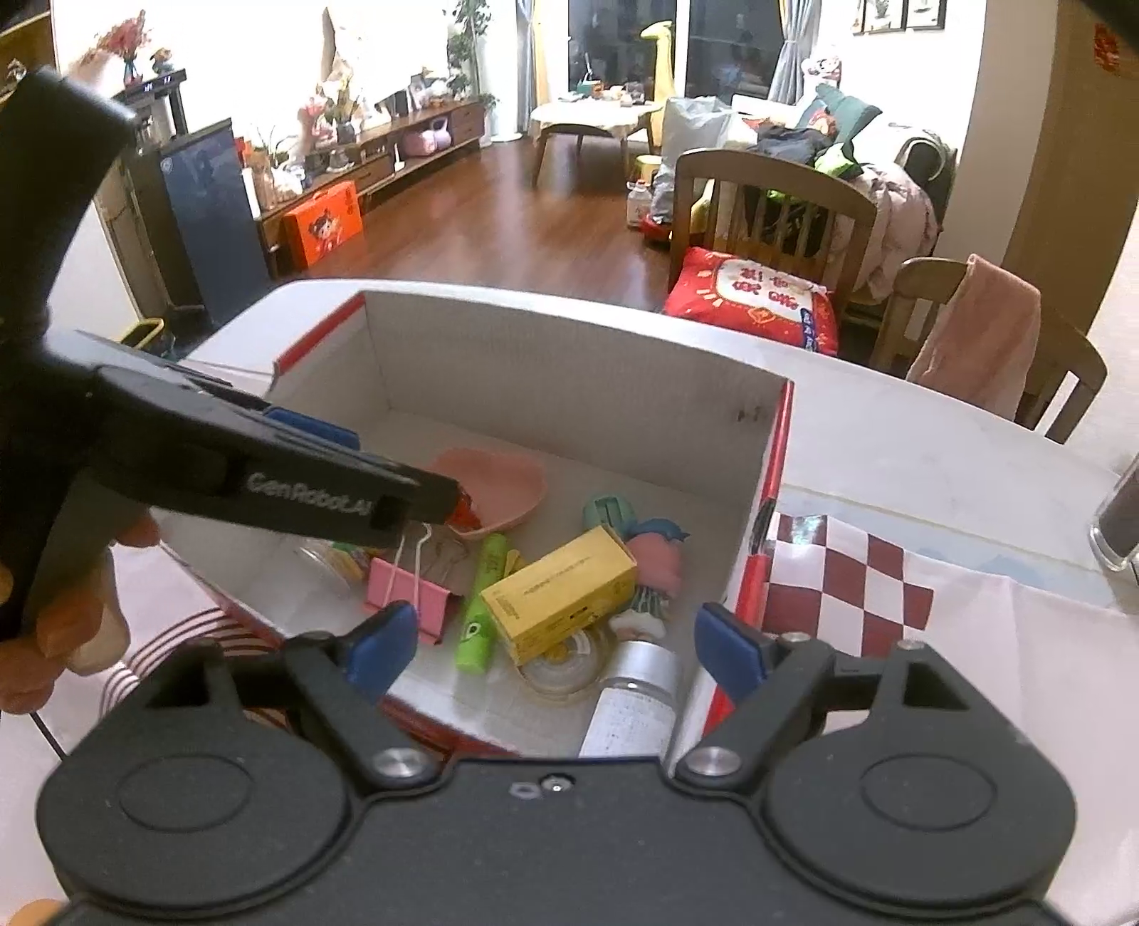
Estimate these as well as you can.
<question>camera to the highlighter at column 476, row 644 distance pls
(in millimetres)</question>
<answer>Depth: 256 mm.</answer>
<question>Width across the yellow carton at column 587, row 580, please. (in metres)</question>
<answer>About 0.039 m across.</answer>
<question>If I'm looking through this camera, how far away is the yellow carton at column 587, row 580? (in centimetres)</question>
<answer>Around 24.2 cm.</answer>
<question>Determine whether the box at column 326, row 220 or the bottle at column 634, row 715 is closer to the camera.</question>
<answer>Pretty sure it's the bottle.</answer>
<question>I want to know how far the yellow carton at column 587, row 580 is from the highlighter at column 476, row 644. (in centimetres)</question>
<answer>Somewhere around 6.7 cm.</answer>
